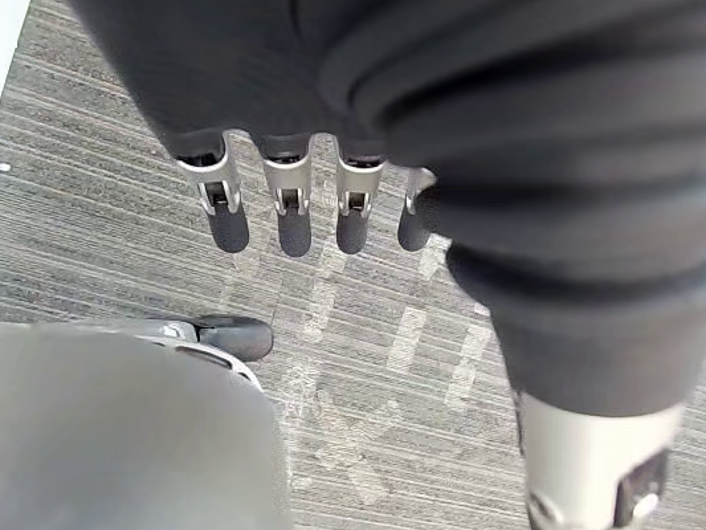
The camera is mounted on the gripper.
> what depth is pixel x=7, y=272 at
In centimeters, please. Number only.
55.6
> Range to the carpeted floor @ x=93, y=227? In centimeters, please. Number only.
57.6
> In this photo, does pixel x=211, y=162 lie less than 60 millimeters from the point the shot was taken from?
No.
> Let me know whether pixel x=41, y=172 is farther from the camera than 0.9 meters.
No.
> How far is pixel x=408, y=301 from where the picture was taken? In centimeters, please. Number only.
66.5
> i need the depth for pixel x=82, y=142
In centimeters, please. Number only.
57.4
